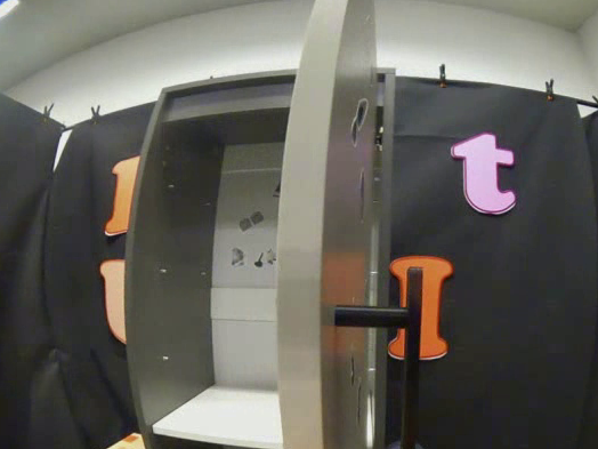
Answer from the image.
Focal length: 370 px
Comparing how far the grey shoe cabinet near column 188, row 264 and point column 291, row 387 are from the camera, the farther is the grey shoe cabinet near column 188, row 264.
Looking through the camera, the white shelf near column 228, row 418 is about 0.508 metres away.
Of point column 146, row 323 and point column 211, row 237, the camera is farther from point column 211, row 237.
Point column 234, row 184 has a depth from the camera of 0.777 metres.
From the viewpoint of this photo, point column 434, row 327 is 0.854 metres away.
The vector from point column 234, row 184 to the grey shoe cabinet near column 188, row 264 has a length of 0.214 metres.
